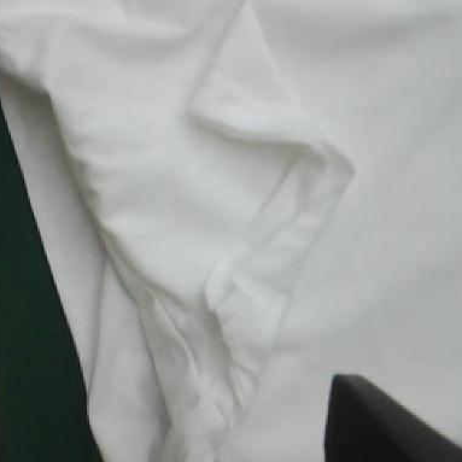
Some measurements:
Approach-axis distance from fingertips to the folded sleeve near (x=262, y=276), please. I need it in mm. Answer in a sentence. Along the tool axis, the folded sleeve near (x=262, y=276) sits beyond the tool tip by 163 mm.
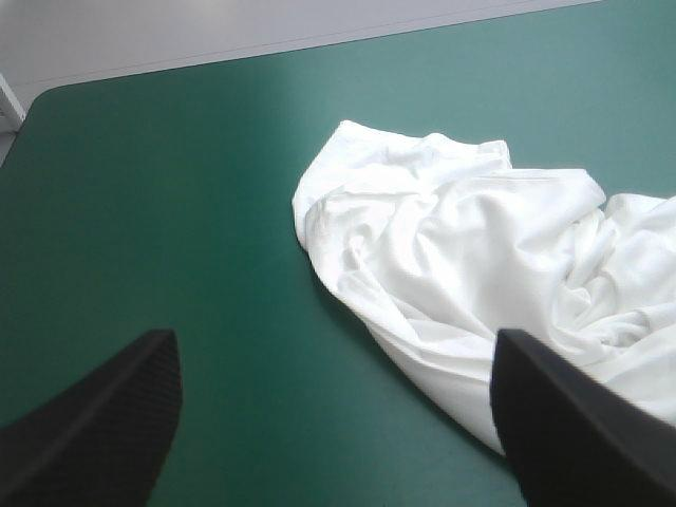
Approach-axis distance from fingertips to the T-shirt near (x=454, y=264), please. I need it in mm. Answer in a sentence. Along the tool axis, the T-shirt near (x=454, y=264) sits beyond the tool tip by 286 mm.
